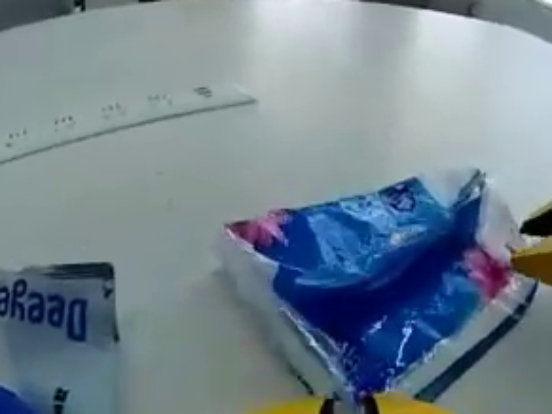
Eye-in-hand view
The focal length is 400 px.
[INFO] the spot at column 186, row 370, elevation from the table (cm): 0
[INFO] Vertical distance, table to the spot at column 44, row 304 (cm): 2
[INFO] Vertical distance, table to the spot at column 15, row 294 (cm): 2
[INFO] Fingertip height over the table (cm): 2
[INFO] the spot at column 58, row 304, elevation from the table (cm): 2
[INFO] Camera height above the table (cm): 14
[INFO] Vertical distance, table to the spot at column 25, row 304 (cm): 2
